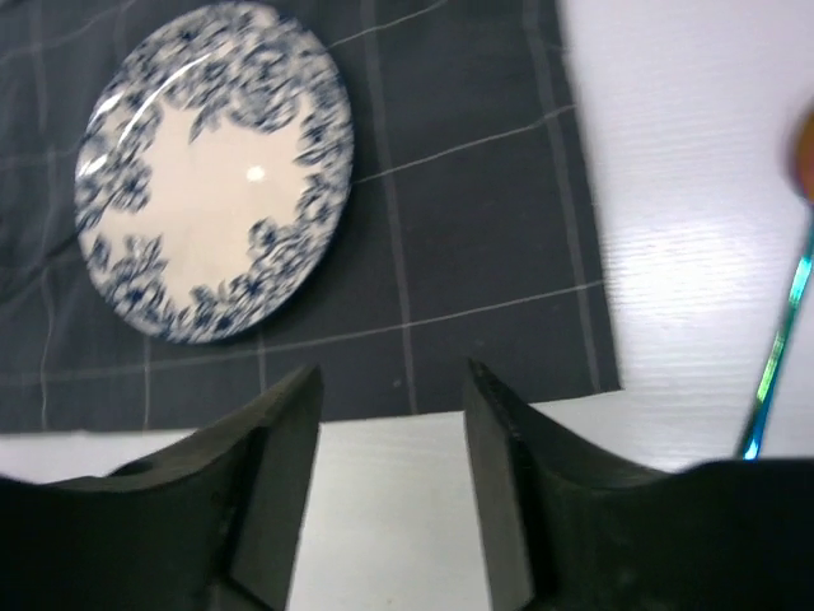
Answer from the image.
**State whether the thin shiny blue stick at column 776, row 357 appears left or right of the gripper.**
For the thin shiny blue stick at column 776, row 357, it's right.

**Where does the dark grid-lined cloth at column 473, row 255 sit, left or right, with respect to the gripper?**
That's right.

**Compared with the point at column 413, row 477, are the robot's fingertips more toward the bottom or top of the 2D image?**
The robot's fingertips are closer to the top edge than the point at column 413, row 477.

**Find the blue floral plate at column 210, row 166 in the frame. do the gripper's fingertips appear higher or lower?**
In the frame, the gripper's fingertips appear lower than the blue floral plate at column 210, row 166.

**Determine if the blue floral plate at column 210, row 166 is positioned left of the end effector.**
yep

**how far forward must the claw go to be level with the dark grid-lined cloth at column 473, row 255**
That'd be 11.6 cm.

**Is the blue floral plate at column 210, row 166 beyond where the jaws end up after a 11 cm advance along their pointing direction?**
yep

